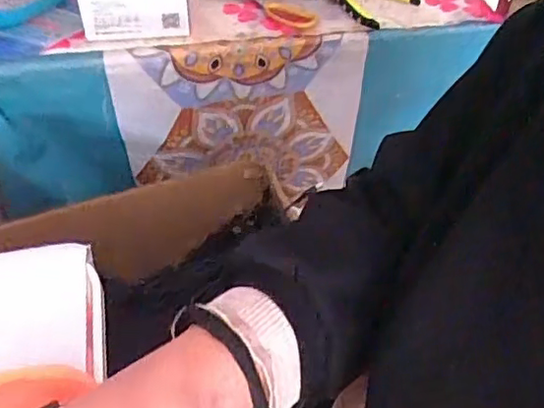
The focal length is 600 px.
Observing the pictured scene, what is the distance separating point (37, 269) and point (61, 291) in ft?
0.110

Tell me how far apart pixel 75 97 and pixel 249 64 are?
20.8 cm

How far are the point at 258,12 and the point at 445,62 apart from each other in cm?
26.5

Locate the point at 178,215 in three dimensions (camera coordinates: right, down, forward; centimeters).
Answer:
(-13.6, 1.6, 88.1)

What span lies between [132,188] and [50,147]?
0.421 ft

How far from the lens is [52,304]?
0.489 meters

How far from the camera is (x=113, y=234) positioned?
87.8 centimetres

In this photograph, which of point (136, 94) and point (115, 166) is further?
point (115, 166)

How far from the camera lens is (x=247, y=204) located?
0.894 m

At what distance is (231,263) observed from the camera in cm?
83.5

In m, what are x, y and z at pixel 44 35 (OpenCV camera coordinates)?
(-0.261, -0.194, 0.692)

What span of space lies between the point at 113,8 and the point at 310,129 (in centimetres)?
31.1

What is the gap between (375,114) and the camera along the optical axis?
851 mm

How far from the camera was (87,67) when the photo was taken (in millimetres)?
688

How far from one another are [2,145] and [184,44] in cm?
24.7

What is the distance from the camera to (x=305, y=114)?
0.819 meters

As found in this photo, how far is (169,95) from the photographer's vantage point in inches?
28.74

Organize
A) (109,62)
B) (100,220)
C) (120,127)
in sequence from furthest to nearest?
(100,220)
(120,127)
(109,62)

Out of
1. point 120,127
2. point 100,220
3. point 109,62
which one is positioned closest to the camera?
point 109,62

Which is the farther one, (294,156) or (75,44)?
(294,156)

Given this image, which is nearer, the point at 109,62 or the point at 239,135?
the point at 109,62

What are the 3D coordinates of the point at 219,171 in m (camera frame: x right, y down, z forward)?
(-0.073, -0.046, 0.843)

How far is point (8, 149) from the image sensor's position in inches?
28.76
